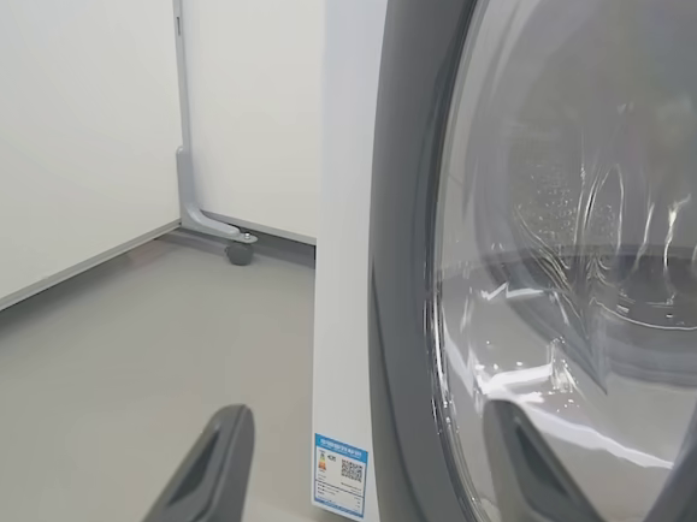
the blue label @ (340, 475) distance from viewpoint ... 62 cm
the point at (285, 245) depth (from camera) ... 138 cm
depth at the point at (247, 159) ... 130 cm
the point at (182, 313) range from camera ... 111 cm
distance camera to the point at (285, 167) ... 127 cm
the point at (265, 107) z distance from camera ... 124 cm
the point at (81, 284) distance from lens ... 118 cm
